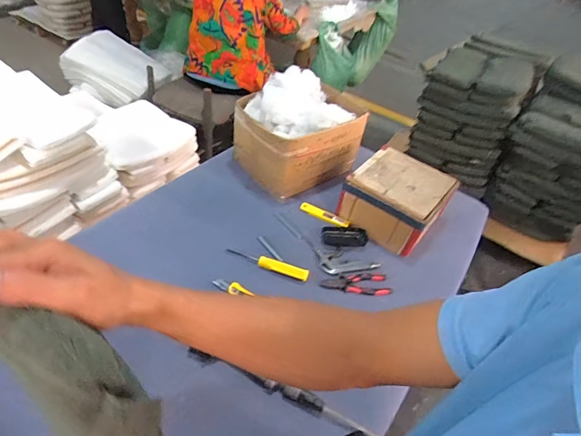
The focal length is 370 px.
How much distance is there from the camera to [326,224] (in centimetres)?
99.6

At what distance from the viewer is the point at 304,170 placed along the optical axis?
3.342 feet

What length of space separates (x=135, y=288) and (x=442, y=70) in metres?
2.005

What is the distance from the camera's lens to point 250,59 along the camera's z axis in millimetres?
2090

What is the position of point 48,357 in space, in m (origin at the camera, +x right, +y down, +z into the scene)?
(-0.150, 0.087, 0.215)

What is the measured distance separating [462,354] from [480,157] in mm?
1860

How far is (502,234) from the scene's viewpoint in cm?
195.1

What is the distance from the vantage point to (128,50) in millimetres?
2164

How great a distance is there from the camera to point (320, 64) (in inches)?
98.76

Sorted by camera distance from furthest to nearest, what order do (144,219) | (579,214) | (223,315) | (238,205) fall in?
(579,214)
(238,205)
(144,219)
(223,315)

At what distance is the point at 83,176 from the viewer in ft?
4.258

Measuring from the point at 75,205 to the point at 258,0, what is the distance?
152.0 cm

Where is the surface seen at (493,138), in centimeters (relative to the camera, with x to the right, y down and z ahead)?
(96.4, -38.1, 188.9)

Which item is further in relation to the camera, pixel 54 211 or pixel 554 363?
pixel 54 211

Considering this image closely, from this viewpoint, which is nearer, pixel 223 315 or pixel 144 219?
pixel 223 315

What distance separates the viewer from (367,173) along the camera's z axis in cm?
95.5

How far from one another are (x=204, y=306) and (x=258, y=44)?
2101 mm

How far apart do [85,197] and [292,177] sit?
0.855 m

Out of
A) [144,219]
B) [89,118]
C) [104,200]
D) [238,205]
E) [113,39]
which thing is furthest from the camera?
[113,39]

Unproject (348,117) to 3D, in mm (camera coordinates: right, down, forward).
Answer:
(149, -266, 997)

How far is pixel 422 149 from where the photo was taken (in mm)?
2042

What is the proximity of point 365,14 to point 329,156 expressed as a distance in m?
1.958
